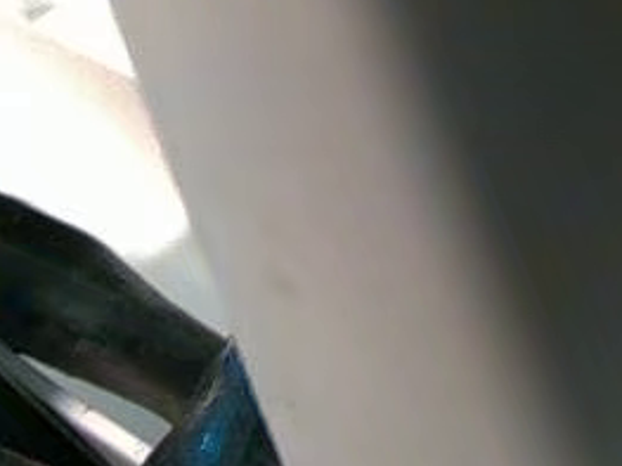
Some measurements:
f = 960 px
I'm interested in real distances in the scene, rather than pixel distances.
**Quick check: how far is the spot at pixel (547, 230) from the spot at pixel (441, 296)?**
0.007m

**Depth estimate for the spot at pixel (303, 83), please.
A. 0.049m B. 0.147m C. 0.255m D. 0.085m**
A

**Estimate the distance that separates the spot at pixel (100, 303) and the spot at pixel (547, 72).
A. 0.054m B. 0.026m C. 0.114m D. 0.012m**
C

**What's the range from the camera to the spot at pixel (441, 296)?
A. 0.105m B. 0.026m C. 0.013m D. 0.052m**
D

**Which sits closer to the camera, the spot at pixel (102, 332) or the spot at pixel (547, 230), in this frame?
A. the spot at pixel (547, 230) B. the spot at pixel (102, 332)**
A

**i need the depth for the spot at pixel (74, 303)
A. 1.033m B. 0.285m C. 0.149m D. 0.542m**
C

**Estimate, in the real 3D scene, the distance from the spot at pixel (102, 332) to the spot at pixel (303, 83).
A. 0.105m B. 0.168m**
A

